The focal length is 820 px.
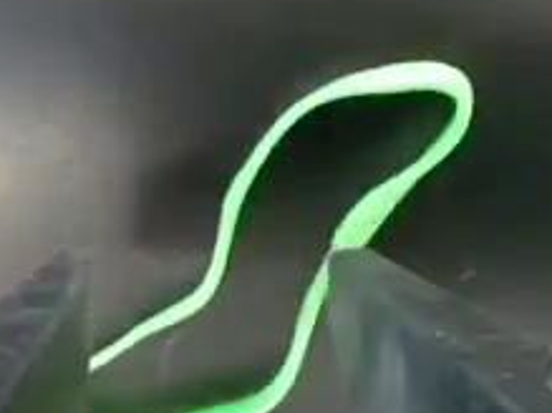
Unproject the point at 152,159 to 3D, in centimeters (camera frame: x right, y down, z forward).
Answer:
(-1.7, -0.6, 11.1)

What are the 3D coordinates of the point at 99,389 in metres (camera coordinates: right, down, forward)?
(-0.028, 0.028, 0.127)

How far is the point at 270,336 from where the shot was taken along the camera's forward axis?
0.392 feet

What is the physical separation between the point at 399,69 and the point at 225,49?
2.1 centimetres

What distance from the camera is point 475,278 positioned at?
0.11 metres

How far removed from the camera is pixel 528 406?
2.74 inches

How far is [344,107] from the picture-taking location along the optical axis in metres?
0.10

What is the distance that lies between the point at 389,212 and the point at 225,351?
32 mm

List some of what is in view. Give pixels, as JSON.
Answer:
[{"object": "green band", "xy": [298, 248]}]

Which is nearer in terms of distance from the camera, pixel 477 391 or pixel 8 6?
pixel 477 391

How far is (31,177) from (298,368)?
47 mm

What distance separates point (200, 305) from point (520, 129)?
4.9 cm

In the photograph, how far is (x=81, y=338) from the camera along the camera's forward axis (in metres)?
0.09

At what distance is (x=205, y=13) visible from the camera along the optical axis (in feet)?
0.33

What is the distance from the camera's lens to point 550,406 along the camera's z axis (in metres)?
0.07

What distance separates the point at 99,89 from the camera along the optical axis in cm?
10.8

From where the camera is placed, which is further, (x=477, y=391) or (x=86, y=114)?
(x=86, y=114)
